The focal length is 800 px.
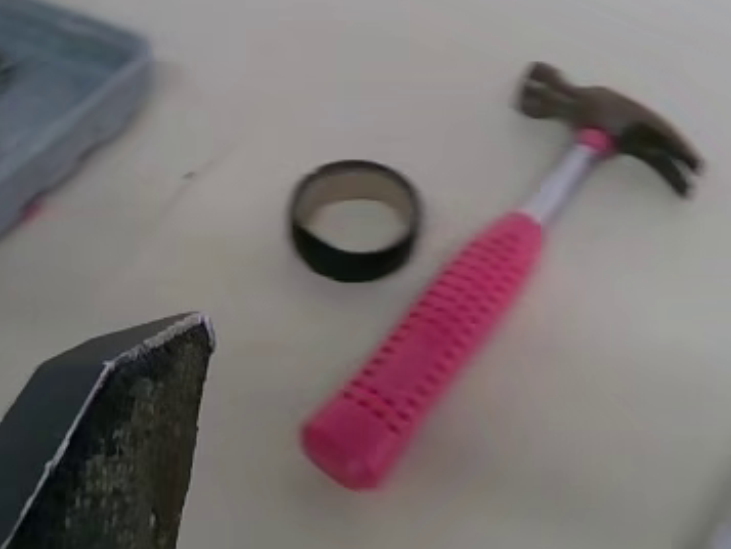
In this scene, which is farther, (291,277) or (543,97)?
(543,97)

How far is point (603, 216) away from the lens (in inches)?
10.08

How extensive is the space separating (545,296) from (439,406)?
51 millimetres

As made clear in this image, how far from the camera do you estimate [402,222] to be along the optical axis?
255mm

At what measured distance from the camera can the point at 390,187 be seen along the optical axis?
26.1cm

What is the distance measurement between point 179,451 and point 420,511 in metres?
0.11

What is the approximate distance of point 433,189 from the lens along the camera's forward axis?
0.26m

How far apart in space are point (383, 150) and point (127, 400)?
20.8cm

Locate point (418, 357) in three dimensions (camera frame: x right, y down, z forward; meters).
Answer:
(0.014, 0.022, 0.210)

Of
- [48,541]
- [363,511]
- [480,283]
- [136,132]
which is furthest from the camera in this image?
[136,132]

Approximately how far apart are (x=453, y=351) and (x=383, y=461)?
0.04 meters

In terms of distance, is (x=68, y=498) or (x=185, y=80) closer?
(x=68, y=498)

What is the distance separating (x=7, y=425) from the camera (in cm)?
6.7

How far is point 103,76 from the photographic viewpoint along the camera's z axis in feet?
0.94

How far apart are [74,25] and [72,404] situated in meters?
0.27

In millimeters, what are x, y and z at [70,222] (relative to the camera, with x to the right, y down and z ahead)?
(-89, -16, 249)

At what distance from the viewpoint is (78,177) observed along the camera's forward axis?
0.26 m

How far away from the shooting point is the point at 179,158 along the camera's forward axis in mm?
270

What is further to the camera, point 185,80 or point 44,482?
point 185,80

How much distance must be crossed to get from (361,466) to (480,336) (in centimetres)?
5.1

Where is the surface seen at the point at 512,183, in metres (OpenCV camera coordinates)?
(0.049, -0.030, 0.266)

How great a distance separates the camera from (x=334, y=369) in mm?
217

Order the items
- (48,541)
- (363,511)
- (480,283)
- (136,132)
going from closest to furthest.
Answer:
(48,541) < (363,511) < (480,283) < (136,132)
